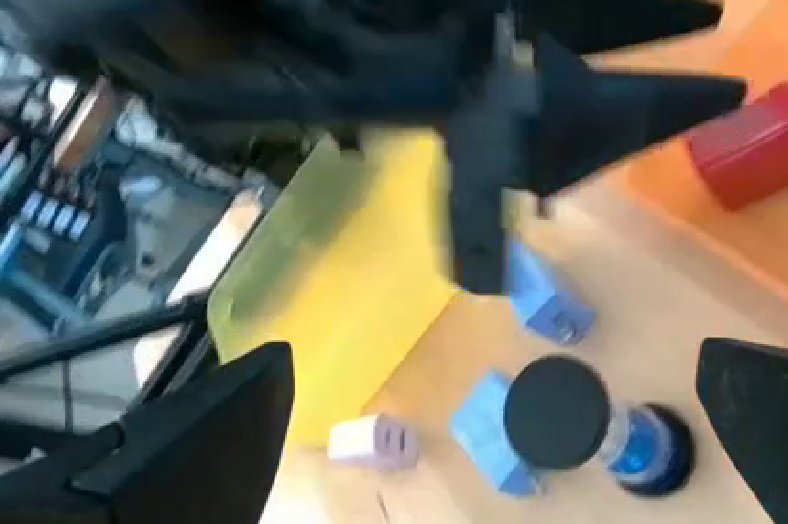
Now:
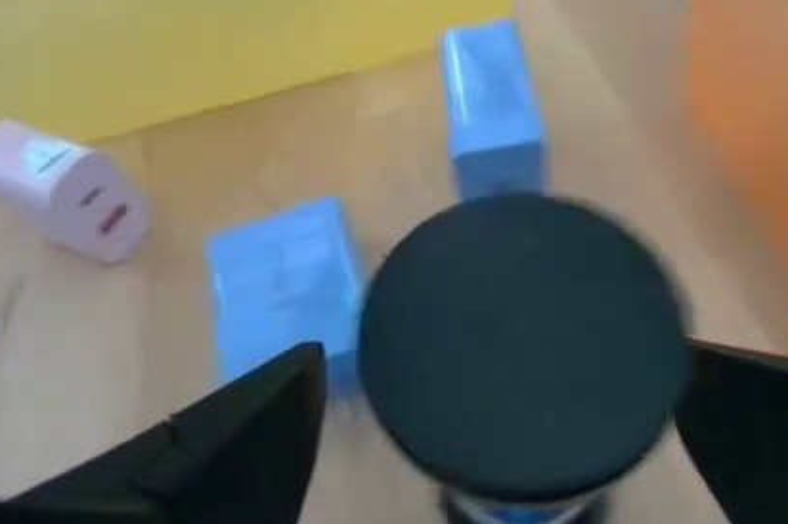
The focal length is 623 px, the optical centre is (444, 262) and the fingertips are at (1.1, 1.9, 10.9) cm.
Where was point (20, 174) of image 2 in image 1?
[357, 447]
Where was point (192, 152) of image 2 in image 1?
[412, 381]
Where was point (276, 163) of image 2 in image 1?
[452, 363]
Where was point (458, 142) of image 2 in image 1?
[521, 317]
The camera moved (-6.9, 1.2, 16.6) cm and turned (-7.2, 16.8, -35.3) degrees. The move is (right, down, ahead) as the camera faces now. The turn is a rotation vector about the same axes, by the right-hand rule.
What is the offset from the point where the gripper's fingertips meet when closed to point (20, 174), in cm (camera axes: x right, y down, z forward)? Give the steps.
Same point in image 1: (357, 447)
Lens distortion: small
With the camera's turn undone = (357, 447) rotated by (7.2, -16.8, 35.3) degrees = (94, 236)
Disparity in x = 94 - 20 = 74 px
Pixels from centre = 94 - 444 = -350 px
Depth = (focal length × move right - pixels from centre × move ahead) / disparity = (623 × (-6.9) - (-350) × 16.6) / 74 = (-4298.7 - (-5810)) / 74 = 1511.3 / 74 = 20.4 cm
Right of the camera ≈ -14.1 cm
Down from the camera ≈ -2.9 cm
Offset = (right, down, depth) - fingertips = (-14.1, -2.9, 20.4) - (1.1, 1.9, 10.9) = (-15.2, -4.8, 9.5) cm
Between the fingers? no
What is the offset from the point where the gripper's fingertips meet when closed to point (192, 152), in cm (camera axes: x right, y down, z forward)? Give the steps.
Same point in image 1: (412, 381)
Lens distortion: small
With the camera's turn undone = (412, 381) rotated by (7.2, -16.8, 35.3) degrees = (189, 212)
Disparity in y = 212 - 152 = 60 px
Pixels from centre = 212 - 262 = -50 px
Depth = (focal length × move down - pixels from centre × move ahead) / disparity = (623 × 1.2 - (-50) × 16.6) / 60 = (747.6 - (-830)) / 60 = 1577.6 / 60 = 26.3 cm
Right of the camera = (x - centre x) × depth / focal length = (192 - 444) × 26.3 / 623 = -10.6 cm
Down from the camera = (y - centre y) × depth / focal length = (152 - 262) × 26.3 / 623 = -4.6 cm
Offset = (right, down, depth) - fingertips = (-10.6, -4.6, 26.3) - (1.1, 1.9, 10.9) = (-11.7, -6.5, 15.4) cm
Between the fingers? no
